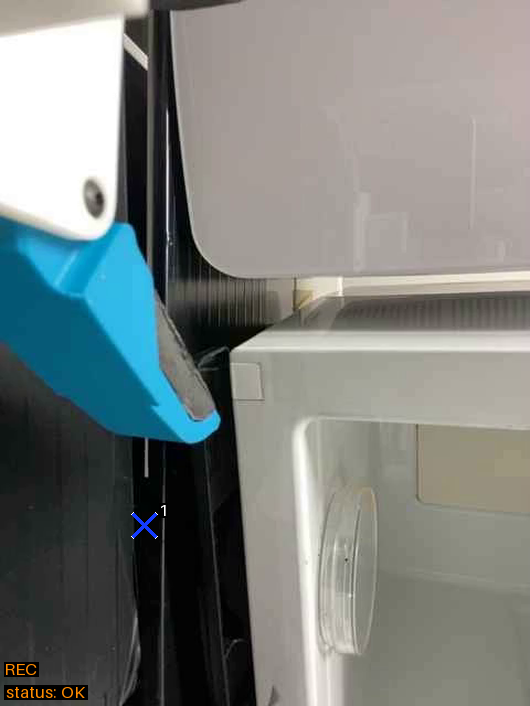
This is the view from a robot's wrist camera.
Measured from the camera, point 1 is 24.3 cm away.
